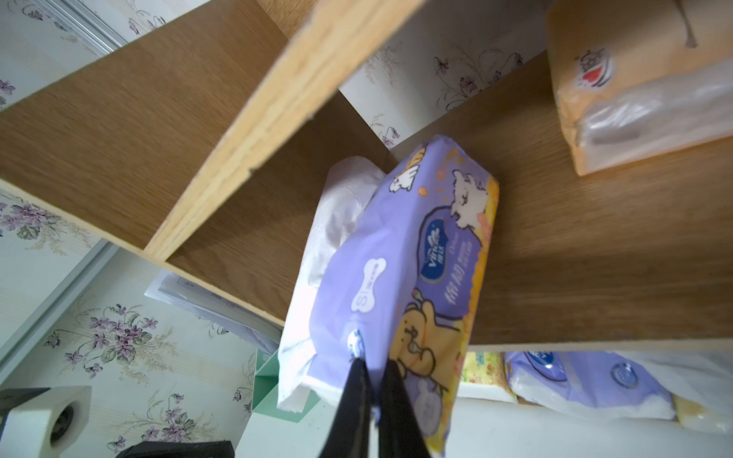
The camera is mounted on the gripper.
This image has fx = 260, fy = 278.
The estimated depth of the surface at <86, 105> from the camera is 5.9 inches.
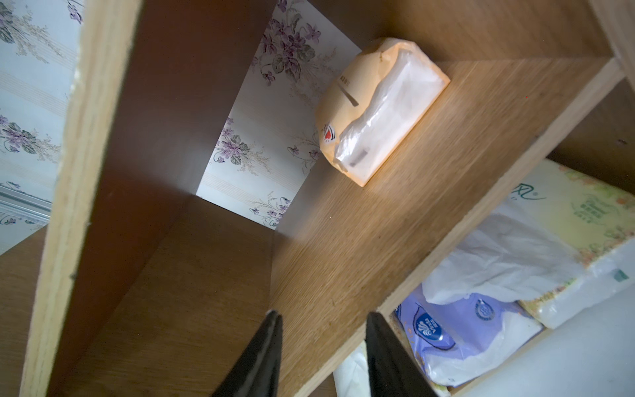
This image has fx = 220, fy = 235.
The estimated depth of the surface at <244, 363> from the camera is 2.8 inches.
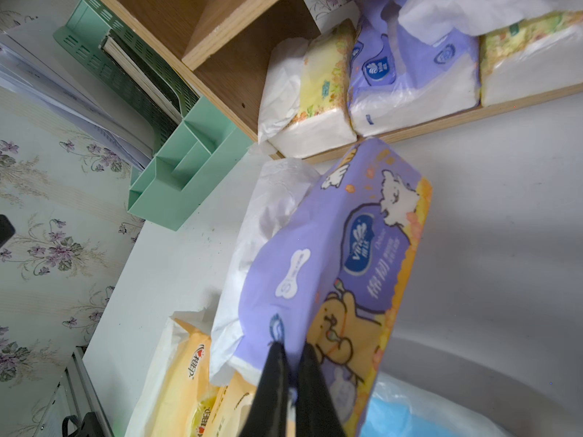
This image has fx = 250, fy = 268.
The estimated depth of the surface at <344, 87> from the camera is 8.8 inches.
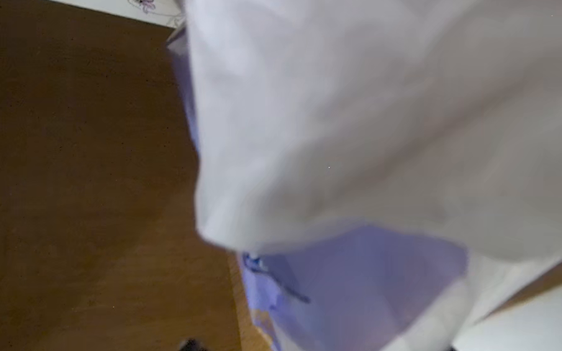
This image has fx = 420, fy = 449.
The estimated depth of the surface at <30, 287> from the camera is 8.0 inches.
